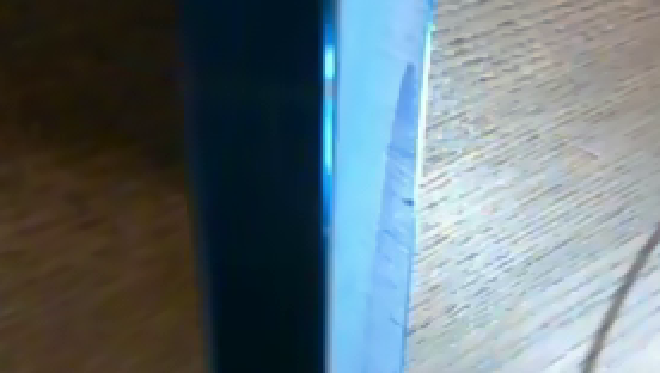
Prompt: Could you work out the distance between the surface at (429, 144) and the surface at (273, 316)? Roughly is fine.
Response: Approx. 3 inches.

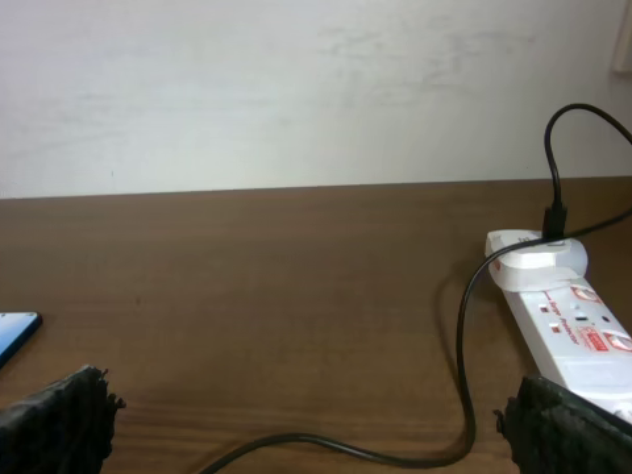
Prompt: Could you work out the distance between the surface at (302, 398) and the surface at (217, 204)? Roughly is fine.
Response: Approx. 14 inches.

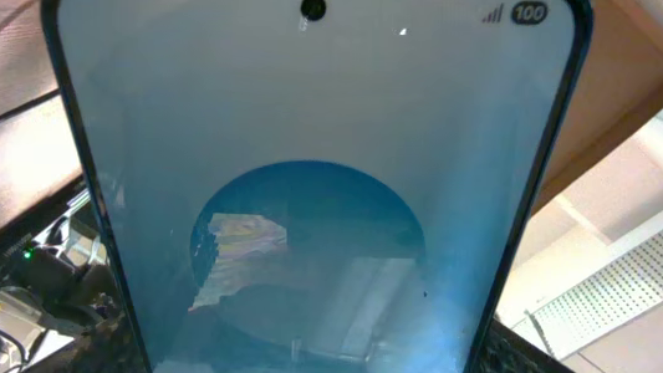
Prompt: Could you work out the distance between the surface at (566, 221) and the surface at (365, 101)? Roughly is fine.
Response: Approx. 135 inches.

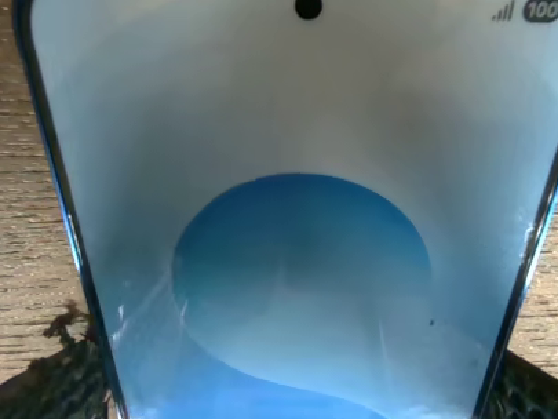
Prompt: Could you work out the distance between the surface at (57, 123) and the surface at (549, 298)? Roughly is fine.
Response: Approx. 4 inches.

